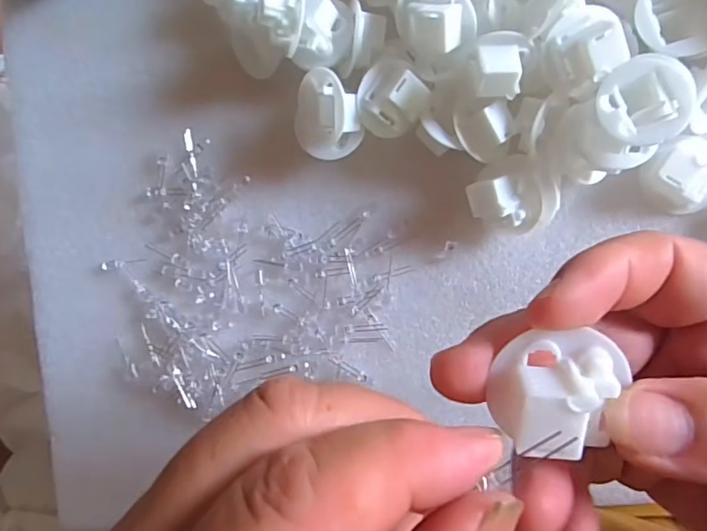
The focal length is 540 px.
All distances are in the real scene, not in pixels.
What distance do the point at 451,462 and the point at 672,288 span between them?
0.246 ft

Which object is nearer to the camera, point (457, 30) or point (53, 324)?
point (457, 30)

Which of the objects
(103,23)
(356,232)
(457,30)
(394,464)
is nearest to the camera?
(394,464)

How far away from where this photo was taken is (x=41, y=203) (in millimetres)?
298

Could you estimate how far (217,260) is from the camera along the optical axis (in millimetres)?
274

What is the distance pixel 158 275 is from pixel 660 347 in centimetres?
23.0

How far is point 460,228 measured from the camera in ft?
0.817

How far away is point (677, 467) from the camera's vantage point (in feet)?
0.379

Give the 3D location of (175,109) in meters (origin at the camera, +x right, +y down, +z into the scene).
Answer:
(-0.091, -0.080, 0.284)

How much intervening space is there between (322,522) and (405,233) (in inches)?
7.16

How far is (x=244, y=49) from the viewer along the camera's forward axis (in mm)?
266

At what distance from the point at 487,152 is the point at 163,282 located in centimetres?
17.2

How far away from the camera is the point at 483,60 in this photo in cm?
20.5

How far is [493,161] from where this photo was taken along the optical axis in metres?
0.233

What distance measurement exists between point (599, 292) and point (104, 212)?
0.842ft

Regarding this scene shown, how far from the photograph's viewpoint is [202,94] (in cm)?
28.0

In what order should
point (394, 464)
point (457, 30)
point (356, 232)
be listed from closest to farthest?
point (394, 464), point (457, 30), point (356, 232)

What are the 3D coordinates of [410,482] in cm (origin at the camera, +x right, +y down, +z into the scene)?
(1.0, 3.6, 9.1)

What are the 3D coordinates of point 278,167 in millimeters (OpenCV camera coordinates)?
(-37, -48, 268)

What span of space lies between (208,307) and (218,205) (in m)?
0.051

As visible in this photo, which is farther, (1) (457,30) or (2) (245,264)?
(2) (245,264)

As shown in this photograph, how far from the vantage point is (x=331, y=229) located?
0.263m
